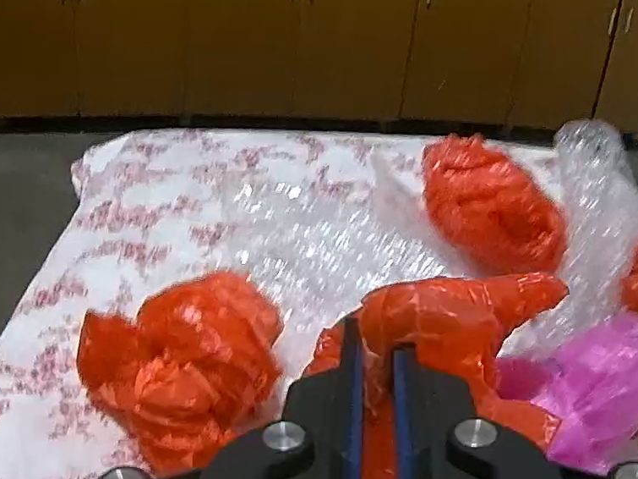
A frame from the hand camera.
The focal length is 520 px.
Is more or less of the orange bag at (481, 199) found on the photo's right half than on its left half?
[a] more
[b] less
[a]
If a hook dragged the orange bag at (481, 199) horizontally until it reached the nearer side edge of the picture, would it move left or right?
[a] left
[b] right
[b]
